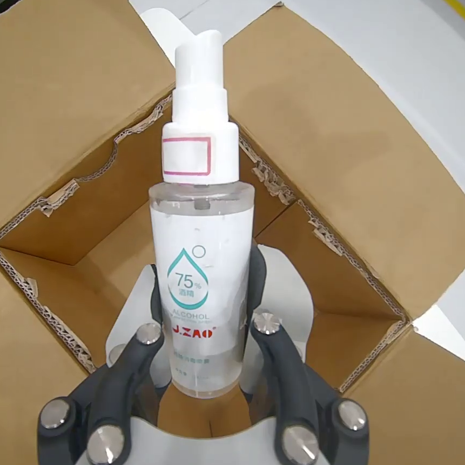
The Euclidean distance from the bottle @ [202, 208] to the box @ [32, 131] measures twenty centimetres.
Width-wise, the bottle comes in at four centimetres.
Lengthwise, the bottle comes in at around fourteen centimetres.
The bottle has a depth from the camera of nine centimetres.
